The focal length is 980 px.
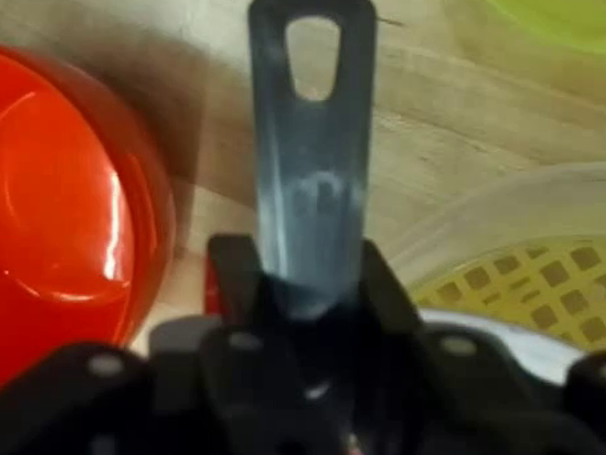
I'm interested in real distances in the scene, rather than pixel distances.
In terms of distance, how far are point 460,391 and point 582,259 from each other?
0.734ft

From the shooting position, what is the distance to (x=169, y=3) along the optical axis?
0.374 m

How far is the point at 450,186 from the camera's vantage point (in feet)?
1.183

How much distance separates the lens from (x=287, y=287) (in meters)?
0.148

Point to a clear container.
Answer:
(605,208)

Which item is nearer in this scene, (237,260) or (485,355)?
(485,355)

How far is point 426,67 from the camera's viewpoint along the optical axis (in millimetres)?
355

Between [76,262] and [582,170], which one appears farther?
[76,262]

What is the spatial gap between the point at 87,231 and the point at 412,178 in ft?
0.440

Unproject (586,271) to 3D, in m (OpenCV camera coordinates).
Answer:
(0.089, 0.014, 0.335)

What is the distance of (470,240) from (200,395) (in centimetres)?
23.9

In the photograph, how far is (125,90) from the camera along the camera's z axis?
386 mm

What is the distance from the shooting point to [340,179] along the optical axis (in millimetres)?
146

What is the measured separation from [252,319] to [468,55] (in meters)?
0.232

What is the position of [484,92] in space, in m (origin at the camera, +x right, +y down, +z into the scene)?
(0.061, -0.046, 0.352)

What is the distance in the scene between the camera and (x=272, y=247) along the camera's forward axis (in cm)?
14.8

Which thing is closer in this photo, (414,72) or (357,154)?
(357,154)

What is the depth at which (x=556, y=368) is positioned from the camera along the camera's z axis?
210mm
